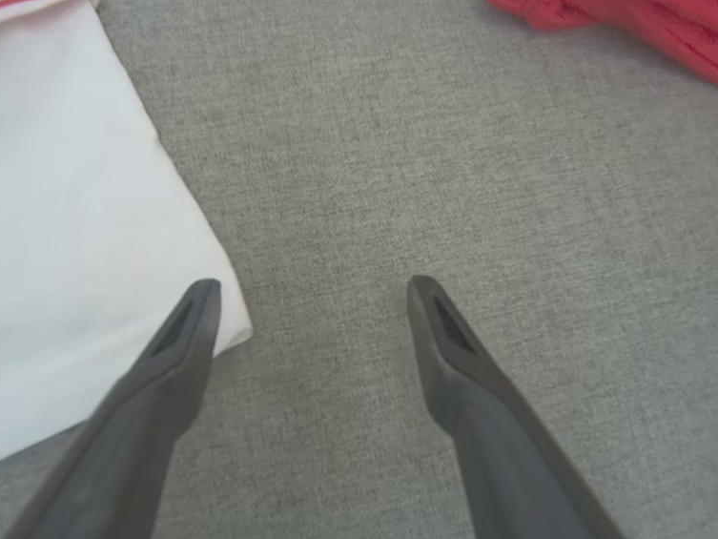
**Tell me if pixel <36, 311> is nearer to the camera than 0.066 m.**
No.

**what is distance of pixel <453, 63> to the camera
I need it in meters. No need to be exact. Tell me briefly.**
Seen from the camera, pixel <453, 63> lies at a depth of 0.15 m.

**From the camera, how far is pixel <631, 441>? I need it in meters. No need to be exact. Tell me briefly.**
The distance from the camera to pixel <631, 441> is 0.13 m.

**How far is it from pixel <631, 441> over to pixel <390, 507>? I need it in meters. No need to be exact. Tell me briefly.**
The Euclidean distance from pixel <631, 441> to pixel <390, 507> measures 0.07 m.

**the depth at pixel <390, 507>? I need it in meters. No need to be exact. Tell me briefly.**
The range from the camera to pixel <390, 507> is 0.11 m.

